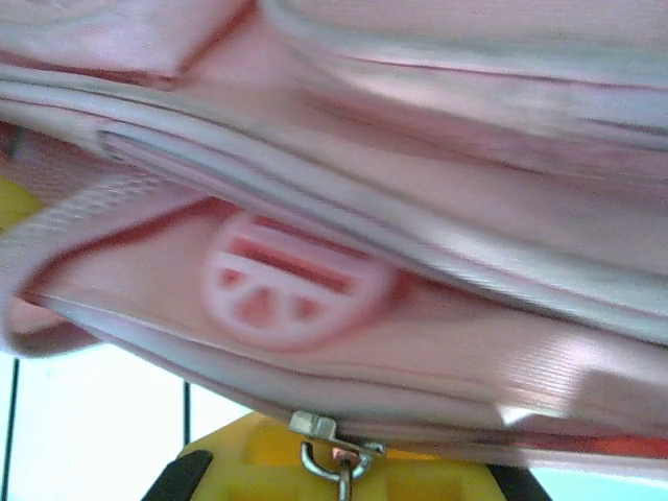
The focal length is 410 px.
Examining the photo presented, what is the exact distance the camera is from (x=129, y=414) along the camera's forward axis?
7.74 inches

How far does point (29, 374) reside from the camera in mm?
213

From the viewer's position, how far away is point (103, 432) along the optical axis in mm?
198

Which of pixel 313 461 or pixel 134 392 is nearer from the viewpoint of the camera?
pixel 313 461

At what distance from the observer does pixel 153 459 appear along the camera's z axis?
19.0 cm

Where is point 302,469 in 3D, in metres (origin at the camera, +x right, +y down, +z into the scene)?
(-0.005, 0.031, 0.060)

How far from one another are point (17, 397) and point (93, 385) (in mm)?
46

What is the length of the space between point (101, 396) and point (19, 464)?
0.055 m

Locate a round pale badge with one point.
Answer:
(294, 280)

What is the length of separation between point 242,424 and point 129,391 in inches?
6.14

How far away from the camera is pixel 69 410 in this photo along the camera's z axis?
204mm

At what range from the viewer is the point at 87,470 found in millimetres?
196

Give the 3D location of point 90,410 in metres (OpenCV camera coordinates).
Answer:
(-0.120, 0.077, 0.202)

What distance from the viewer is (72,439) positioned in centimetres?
20.0

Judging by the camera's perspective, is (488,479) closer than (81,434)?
Yes

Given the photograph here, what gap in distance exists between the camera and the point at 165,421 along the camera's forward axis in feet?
0.630
